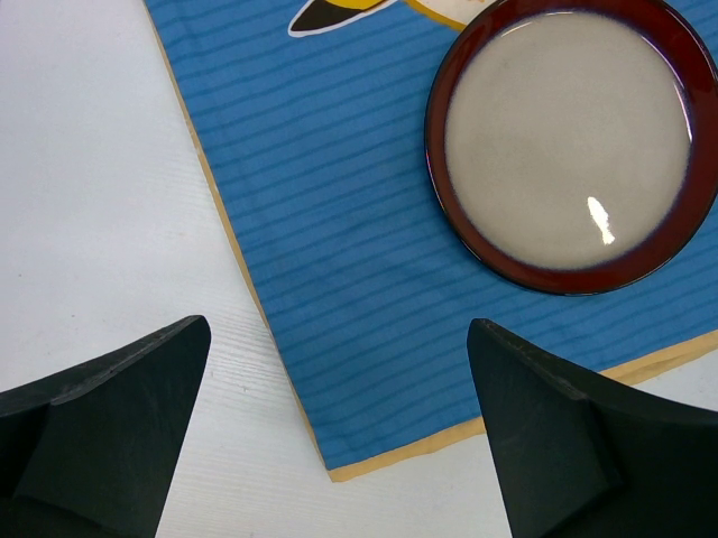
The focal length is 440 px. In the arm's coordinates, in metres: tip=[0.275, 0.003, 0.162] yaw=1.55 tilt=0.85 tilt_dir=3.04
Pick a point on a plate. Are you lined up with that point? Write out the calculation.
Plate: at (572, 140)
Where the gripper would land if lowered vertically: (328, 293)
Error right in the picture ≈ 0.165 m
Error up in the picture ≈ 0.103 m
Picture right, in the arm's axes = (cos(yaw), sin(yaw)) = (cos(1.55), sin(1.55)) = (0.021, 1.000)
Picture up, in the arm's axes = (-sin(yaw), cos(yaw)) = (-1.000, 0.021)
Move = error right × picture right + error up × picture up = 0.165 × (0.021, 1.000) + 0.103 × (-1.000, 0.021) = (-0.100, 0.167) m
Goal = tip + move = (0.275, 0.003) + (-0.100, 0.167) = (0.175, 0.170) m
Length of the move = √((-0.100)² + 0.167²) = 0.195 m
Lined up (within 0.02 m)? 0.195 ≥ 0.02, so no
